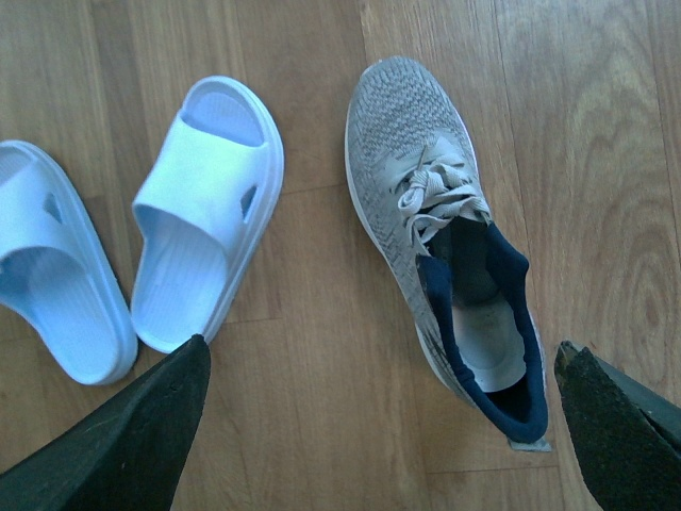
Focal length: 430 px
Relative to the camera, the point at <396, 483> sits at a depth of thirty-seven centimetres.
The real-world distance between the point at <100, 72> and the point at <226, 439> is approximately thirty-six centimetres.
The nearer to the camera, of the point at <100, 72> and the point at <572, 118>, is the point at <572, 118>.
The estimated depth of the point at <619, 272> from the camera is thirty-three centimetres.
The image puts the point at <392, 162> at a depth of twenty-eight centimetres.
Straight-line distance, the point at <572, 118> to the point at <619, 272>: twelve centimetres.
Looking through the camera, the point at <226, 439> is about thirty-nine centimetres away.
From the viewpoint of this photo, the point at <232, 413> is thirty-nine centimetres away.
